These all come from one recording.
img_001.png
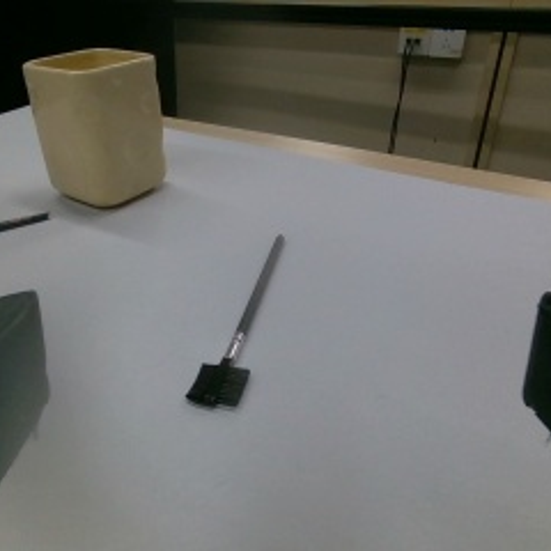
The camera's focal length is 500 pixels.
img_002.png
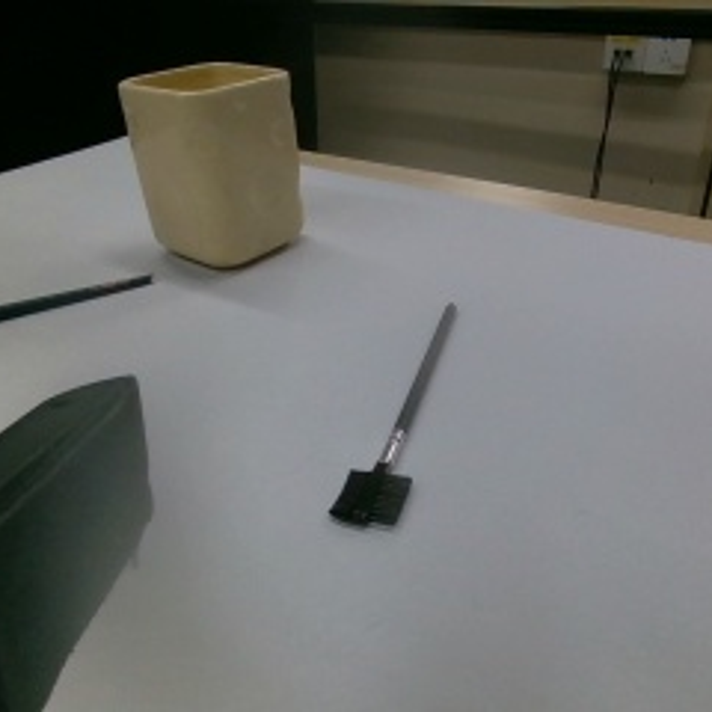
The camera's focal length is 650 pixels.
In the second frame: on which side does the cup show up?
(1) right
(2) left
2
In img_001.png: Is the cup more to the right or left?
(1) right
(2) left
2
